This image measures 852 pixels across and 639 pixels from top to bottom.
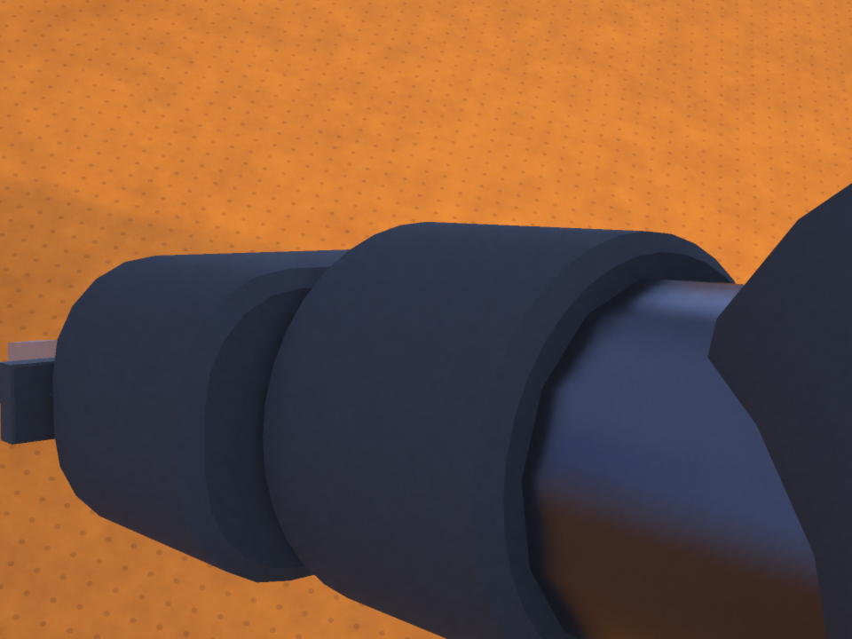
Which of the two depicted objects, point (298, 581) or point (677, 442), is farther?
point (298, 581)

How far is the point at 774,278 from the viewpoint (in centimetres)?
14.4

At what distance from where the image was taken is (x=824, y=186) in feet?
6.478

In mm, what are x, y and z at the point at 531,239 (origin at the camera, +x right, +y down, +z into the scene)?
(16, -12, 193)

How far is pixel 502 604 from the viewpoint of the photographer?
0.173 m

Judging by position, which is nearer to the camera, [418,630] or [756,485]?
[756,485]

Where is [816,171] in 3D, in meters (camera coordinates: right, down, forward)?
(0.624, -0.236, 1.998)

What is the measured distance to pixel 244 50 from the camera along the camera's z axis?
193.6cm

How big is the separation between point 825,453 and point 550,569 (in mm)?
49

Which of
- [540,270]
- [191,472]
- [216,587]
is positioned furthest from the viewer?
[216,587]

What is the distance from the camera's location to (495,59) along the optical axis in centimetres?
204.3

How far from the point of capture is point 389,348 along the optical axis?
0.188 m

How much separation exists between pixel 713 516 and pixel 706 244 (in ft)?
5.657

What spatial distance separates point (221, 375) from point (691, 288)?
0.254ft

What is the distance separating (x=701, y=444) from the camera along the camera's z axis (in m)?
0.151

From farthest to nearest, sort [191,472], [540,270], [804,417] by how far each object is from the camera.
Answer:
[191,472] → [540,270] → [804,417]

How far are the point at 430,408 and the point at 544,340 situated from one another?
1.9 centimetres

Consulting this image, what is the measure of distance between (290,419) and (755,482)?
8.2 centimetres

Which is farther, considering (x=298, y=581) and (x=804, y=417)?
(x=298, y=581)

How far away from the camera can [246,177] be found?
174.0 centimetres

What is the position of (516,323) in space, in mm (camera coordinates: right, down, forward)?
(12, 1, 173)

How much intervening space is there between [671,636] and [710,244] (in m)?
1.719

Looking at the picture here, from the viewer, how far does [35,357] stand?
269mm
